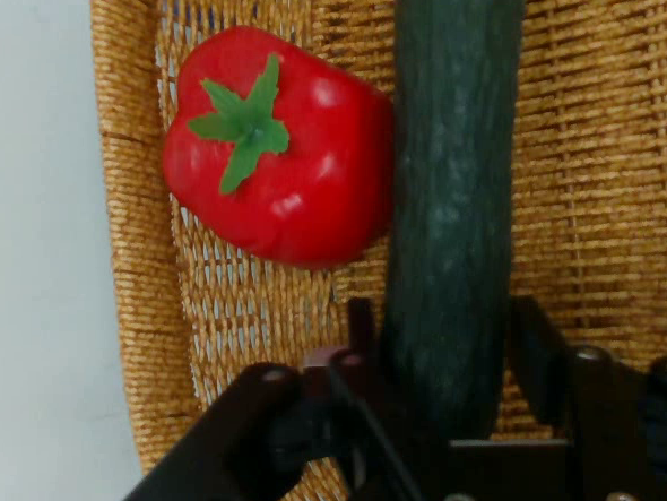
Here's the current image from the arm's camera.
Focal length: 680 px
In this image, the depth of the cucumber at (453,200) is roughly 165 millimetres.
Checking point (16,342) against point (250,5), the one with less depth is point (250,5).
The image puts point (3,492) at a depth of 355 millimetres.
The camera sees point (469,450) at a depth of 118 millimetres.
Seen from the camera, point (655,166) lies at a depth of 205 millimetres.
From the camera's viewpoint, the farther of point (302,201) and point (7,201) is point (7,201).
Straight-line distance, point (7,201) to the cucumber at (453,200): 276 millimetres.
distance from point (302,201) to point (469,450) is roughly 103 millimetres
